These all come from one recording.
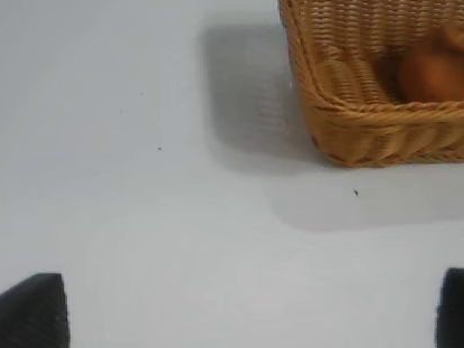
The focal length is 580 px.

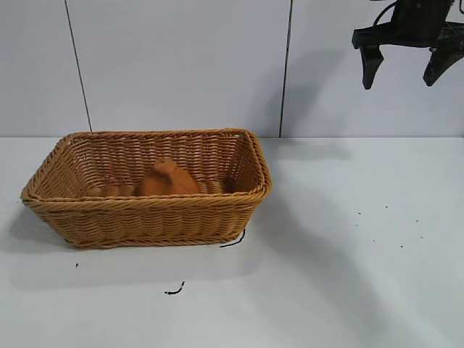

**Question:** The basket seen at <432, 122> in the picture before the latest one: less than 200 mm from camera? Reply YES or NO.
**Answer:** NO

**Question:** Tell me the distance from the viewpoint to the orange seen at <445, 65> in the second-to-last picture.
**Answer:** 470 mm

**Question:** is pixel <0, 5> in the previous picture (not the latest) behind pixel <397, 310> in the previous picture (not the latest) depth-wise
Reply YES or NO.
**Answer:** YES

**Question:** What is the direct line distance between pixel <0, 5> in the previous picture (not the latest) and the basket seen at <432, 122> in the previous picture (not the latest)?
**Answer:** 438 mm

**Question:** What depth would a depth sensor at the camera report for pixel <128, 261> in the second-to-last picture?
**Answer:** 410 mm

